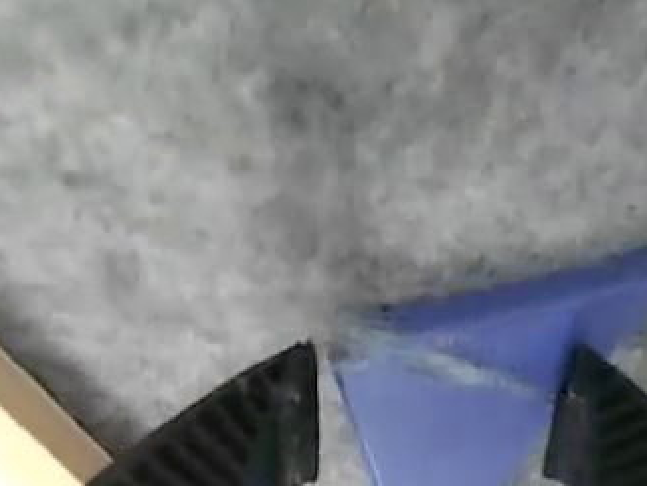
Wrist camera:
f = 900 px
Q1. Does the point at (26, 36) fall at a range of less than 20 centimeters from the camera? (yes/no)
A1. yes

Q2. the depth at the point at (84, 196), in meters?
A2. It's 0.117 meters away.

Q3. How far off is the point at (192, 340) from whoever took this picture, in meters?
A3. About 0.128 meters.

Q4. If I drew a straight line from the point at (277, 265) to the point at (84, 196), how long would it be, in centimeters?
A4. roughly 2.7 centimeters

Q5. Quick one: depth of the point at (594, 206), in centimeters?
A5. The point at (594, 206) sits about 11.2 centimeters away.

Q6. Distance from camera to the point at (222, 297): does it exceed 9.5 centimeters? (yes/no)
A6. yes

